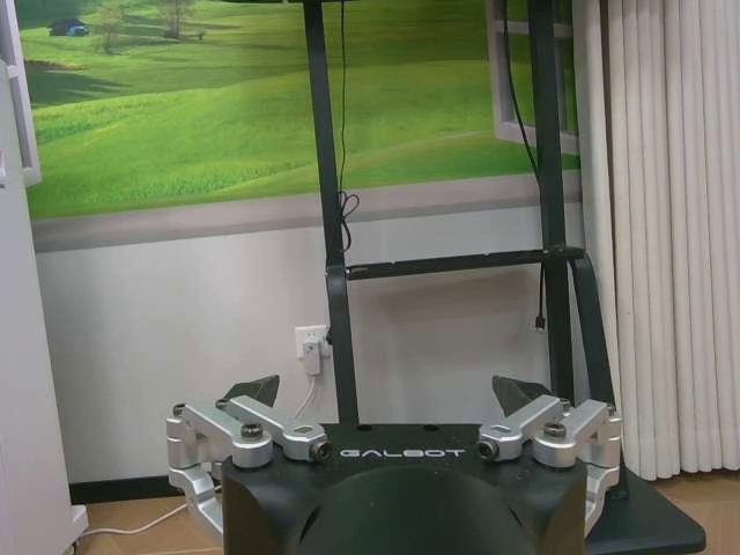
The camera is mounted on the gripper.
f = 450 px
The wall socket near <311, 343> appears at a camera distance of 1161 millimetres.
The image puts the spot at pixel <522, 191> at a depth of 1165 millimetres.
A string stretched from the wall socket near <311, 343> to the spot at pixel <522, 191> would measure 669 millimetres.
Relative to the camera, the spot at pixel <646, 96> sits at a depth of 1006 millimetres.
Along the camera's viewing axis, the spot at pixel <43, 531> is 882 millimetres out.
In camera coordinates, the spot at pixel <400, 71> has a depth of 1135 millimetres.
